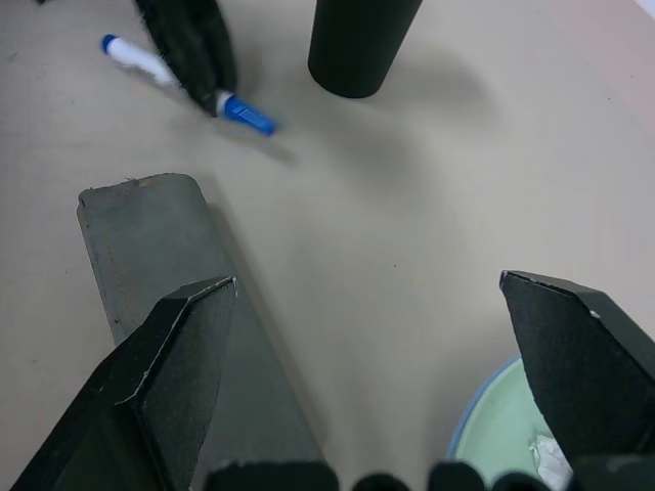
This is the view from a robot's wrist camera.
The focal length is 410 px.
From where the camera is, is the crumpled white tissue located at (x=547, y=458) the more distant one compared to the spot at (x=68, y=166)? Yes or no?

No.

Compute the depth of the spot at (x=64, y=282) in camera coordinates. Measure in cm.

18.1 centimetres.

Between the crumpled white tissue located at (x=547, y=458) and the spot at (x=56, y=332), how far is it in cm?

22.3 centimetres.

How much farther off is the spot at (x=172, y=25) than the spot at (x=56, y=332) in cm?

2.7 centimetres.

Given the spot at (x=504, y=107) and the spot at (x=177, y=89), return the one farther from the camera.

The spot at (x=504, y=107).

Find the distance between the spot at (x=348, y=402) and the camera. Measure in cm.

18.1 centimetres.

